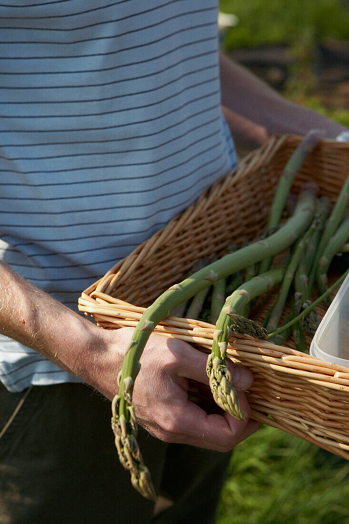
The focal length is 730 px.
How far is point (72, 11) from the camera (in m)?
0.601
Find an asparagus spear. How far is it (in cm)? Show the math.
Location: (166, 306)
Endpoints: (115, 438), (302, 193)
Span in the image = sqrt((302 - 115)^2 + (438 - 193)^2) = 308 px
Real span: about 22.0 cm
Distance = focal length * real span / span in the image = 730 * 22.0 / 308 = 52.1 cm
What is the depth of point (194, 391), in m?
0.570
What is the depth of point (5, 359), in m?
0.660
